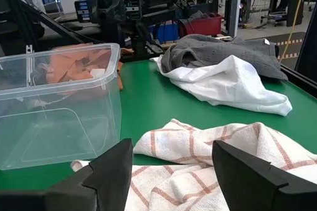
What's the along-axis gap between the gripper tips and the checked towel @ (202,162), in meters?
around 0.151 m
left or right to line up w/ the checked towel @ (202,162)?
right
